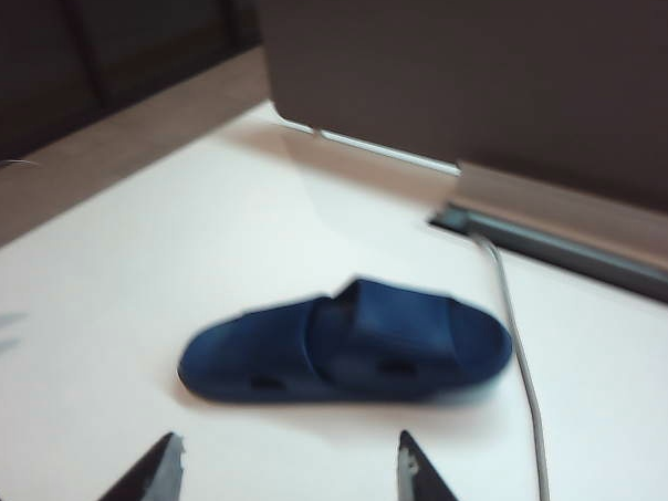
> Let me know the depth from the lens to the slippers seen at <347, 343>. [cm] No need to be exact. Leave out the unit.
45
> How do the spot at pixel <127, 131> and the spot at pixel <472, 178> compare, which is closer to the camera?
spot at pixel <472, 178>
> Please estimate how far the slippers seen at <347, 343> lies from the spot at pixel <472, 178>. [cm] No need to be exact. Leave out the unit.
40
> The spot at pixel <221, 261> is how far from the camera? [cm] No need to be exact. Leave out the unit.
70
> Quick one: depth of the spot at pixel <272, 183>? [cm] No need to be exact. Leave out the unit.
85
